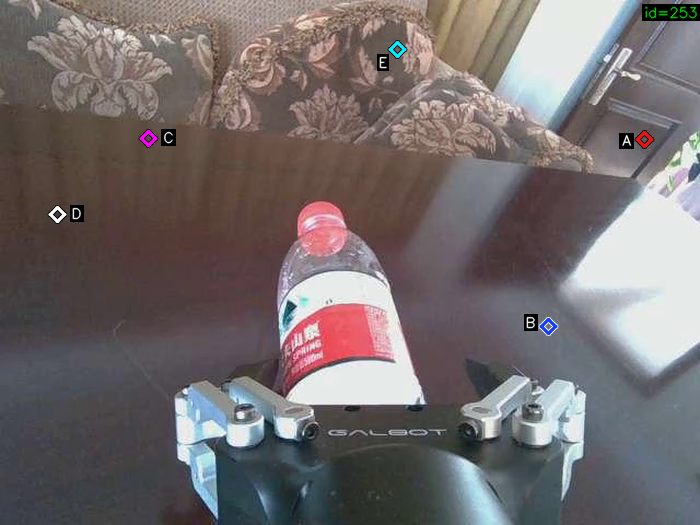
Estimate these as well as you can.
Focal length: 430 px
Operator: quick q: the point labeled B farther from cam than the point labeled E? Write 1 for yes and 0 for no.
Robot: 0
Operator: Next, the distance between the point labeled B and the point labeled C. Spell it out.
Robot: Three hundred seventy-five millimetres.
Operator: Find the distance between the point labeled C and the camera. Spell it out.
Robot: Three hundred sixty-five millimetres.
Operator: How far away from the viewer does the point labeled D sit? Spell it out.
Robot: Two hundred sixty-six millimetres.
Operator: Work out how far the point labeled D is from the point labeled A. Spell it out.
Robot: Two thousand five hundred sixty-nine millimetres.
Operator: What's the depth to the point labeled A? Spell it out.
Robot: Two thousand one hundred thirty-nine millimetres.
